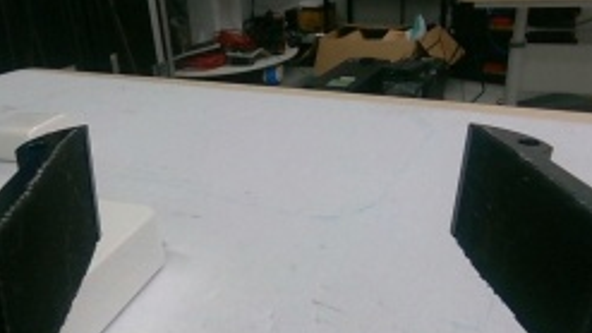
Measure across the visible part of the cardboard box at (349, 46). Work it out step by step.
Physical span ≈ 48.2 cm
Endpoints: (316, 53), (409, 36)
Span in pixels = √((409 − 316)² + (53 − 36)²) = 95 px
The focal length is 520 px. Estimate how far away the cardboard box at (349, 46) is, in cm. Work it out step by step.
Depth = focal length × physical span ÷ span in pixels = 520 × 48.2 ÷ 95 = 263.8 cm
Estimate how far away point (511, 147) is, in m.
0.094
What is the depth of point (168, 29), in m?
3.186
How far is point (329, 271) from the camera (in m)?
0.240
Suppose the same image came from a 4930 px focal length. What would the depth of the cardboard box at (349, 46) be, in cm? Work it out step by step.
Depth = focal length × physical span ÷ span in pixels = 4930 × 48.2 ÷ 95 = 2501.3 cm
